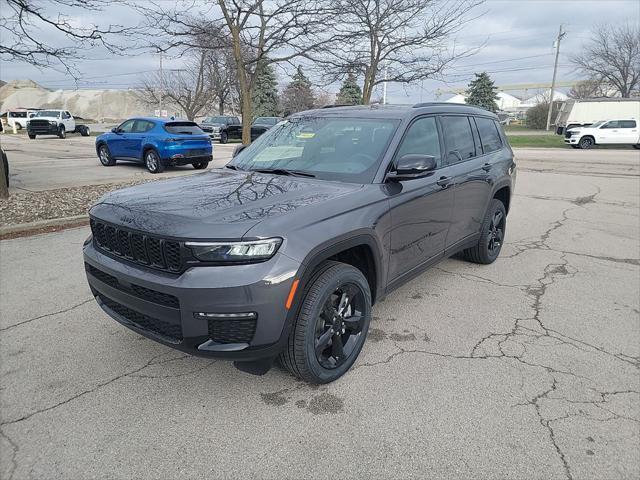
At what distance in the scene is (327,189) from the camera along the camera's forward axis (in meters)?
3.07

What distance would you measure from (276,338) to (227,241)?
60cm

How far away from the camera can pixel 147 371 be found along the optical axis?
3080 mm

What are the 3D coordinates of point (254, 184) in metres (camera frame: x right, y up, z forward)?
(-0.47, 0.40, 3.22)

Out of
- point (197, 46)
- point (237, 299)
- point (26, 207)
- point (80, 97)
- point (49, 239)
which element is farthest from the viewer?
point (80, 97)

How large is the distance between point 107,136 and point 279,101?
126 ft

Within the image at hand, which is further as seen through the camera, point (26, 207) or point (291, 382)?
point (26, 207)

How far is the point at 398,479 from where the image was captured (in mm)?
2193

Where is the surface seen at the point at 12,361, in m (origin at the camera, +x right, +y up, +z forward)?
(-2.18, -0.86, 3.18)

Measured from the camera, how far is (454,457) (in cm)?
233

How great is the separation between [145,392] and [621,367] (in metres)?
3.27

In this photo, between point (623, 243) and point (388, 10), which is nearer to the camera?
point (623, 243)

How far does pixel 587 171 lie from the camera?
1578cm

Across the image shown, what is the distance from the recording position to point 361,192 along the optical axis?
308 centimetres

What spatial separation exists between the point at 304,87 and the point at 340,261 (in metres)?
40.5

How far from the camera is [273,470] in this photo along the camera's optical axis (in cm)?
225

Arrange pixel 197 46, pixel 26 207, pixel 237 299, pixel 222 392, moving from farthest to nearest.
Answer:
pixel 197 46 > pixel 26 207 > pixel 222 392 > pixel 237 299

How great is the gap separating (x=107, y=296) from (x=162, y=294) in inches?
27.3

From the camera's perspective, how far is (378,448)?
7.88 feet

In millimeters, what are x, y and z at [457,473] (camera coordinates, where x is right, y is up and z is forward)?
(682, -1158, 2229)

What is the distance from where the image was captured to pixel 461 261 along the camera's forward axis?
5.56m

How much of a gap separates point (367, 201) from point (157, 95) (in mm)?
57975

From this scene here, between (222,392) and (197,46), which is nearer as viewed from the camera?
(222,392)
